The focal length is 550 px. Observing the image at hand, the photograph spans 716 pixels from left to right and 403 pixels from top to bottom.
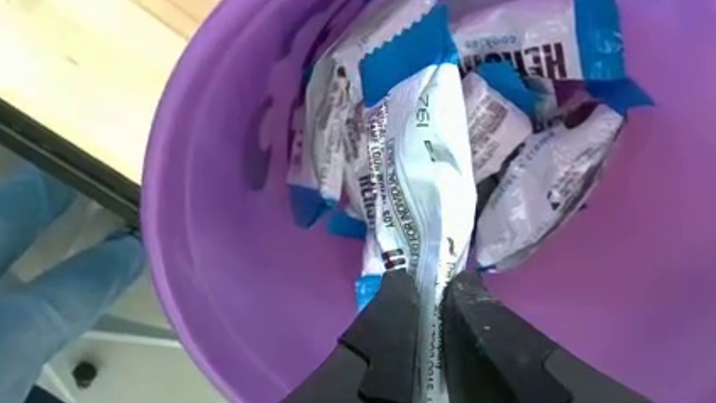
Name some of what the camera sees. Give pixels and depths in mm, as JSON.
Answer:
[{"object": "blue-and-white candy wrapper", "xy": [420, 180], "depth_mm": 105}]

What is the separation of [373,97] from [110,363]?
1.566m

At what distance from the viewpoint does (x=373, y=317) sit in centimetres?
8.4

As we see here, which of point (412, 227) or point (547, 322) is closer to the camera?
point (412, 227)

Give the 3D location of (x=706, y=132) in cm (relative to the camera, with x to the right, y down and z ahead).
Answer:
(8.9, -1.8, 13.6)

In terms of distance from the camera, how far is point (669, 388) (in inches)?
5.48

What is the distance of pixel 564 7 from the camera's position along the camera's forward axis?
0.490 feet

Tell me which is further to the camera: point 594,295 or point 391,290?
point 594,295

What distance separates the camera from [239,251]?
0.487 feet

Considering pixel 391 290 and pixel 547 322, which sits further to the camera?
pixel 547 322

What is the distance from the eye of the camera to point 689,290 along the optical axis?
0.473ft

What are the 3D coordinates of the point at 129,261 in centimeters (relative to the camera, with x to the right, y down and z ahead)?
(-44.0, 11.7, 108.9)

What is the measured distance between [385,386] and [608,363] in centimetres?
11.8

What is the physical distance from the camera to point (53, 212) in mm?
1052

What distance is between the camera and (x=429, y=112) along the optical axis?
104 mm

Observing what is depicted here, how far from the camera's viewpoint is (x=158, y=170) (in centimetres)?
11.6

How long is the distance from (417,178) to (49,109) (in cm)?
20.3

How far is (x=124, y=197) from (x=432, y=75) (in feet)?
0.643
